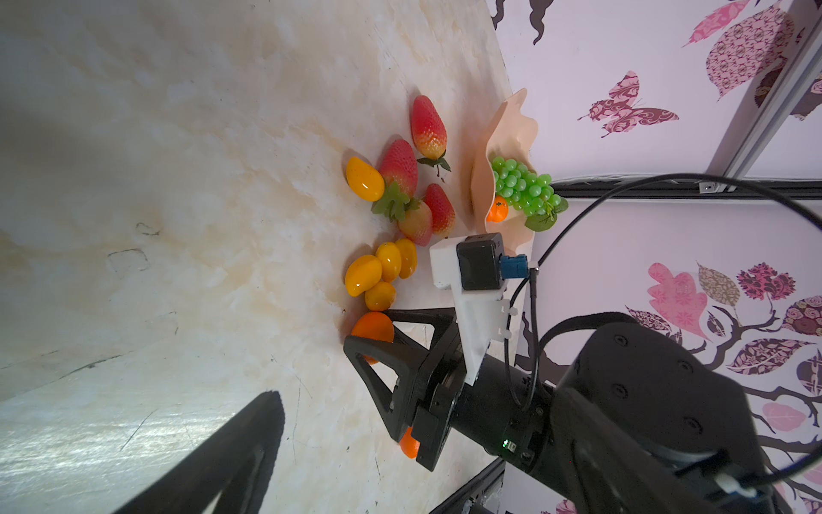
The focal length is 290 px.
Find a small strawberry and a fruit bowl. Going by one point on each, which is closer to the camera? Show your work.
Small strawberry: at (429, 134), depth ≈ 28.9 cm
Fruit bowl: at (509, 136), depth ≈ 48.9 cm
Depths: 28.9 < 48.9
Closer: small strawberry
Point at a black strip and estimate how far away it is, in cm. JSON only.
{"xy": [677, 189], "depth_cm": 78.3}
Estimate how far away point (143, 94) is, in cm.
13.2
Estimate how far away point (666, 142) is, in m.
0.70
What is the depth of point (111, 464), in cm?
13.3
